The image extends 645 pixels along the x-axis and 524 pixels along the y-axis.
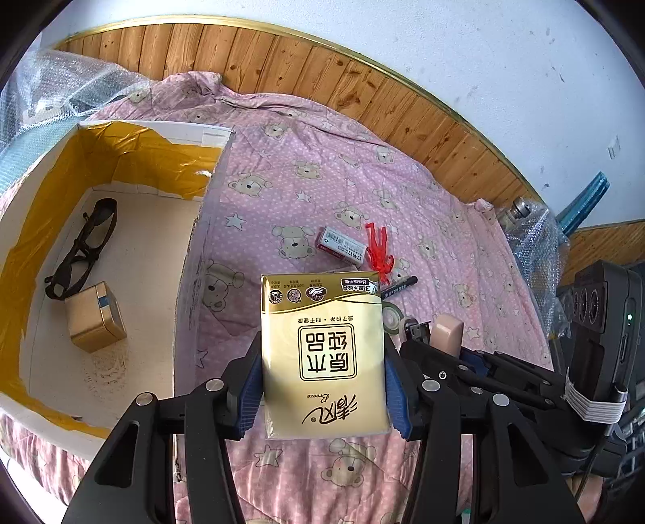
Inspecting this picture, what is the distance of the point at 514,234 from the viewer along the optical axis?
71.0cm

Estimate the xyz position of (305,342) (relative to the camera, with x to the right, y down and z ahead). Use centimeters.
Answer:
(-0.7, 2.8, 9.7)

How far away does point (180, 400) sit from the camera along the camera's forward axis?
69 mm

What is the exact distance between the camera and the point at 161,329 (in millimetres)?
207

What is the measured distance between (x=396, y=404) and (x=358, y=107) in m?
0.630

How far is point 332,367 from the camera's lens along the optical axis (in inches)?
3.69

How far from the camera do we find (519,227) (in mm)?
701

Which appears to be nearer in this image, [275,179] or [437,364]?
[437,364]

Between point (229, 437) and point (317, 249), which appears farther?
point (317, 249)

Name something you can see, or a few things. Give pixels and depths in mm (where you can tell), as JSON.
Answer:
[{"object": "cardboard box", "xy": [194, 250]}, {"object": "red-and-white carton", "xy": [343, 246], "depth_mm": 349}, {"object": "small gold box", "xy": [95, 319]}, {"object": "beige block", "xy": [446, 333], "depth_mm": 144}, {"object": "gold tissue pack", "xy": [323, 355], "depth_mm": 95}, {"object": "black marker", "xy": [397, 286], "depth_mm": 357}]

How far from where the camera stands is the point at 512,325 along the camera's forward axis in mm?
480

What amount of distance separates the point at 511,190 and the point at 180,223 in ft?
3.087

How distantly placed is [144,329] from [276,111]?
1.765 feet

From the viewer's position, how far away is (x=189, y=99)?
393mm

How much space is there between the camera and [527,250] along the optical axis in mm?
705

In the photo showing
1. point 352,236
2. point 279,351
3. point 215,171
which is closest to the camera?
point 279,351

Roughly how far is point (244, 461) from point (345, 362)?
0.600ft

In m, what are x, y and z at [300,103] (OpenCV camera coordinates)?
(-0.052, -0.398, 0.483)
